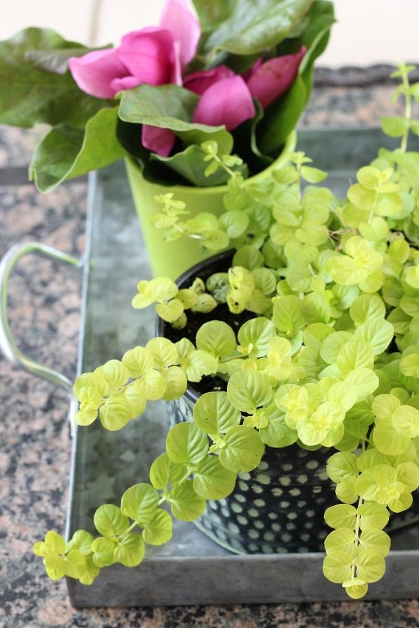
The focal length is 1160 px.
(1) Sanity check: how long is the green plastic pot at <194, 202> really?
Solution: about 137 millimeters
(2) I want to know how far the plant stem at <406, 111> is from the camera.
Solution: about 831 millimeters
